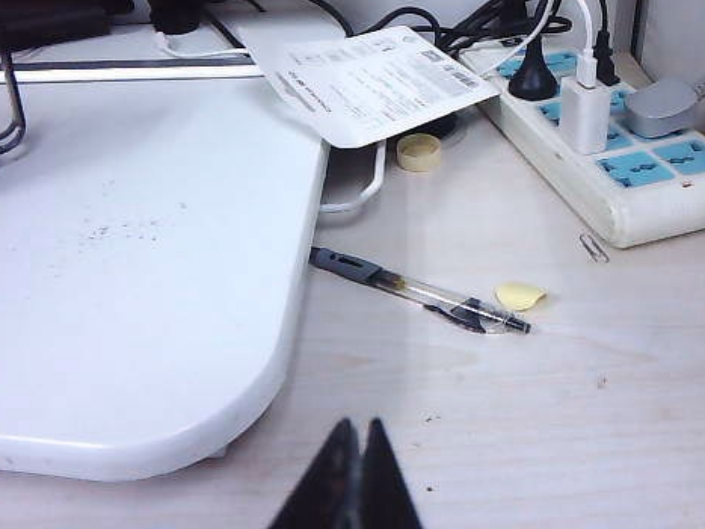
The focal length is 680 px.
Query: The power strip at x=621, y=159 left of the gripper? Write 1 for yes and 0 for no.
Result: 0
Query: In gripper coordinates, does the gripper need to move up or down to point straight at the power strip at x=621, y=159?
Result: It's down.
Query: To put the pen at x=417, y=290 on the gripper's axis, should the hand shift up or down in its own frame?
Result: You'd move down.
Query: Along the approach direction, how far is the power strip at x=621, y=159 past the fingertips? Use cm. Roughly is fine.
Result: Looks like 30 centimeters.
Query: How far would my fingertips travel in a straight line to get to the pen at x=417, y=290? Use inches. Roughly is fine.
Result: Estimated at 11 inches.
